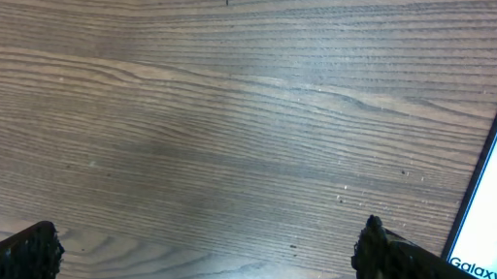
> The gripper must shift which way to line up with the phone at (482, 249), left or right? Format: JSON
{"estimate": "right"}
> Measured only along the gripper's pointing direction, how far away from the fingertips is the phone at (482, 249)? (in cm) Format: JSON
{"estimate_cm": 12.1}
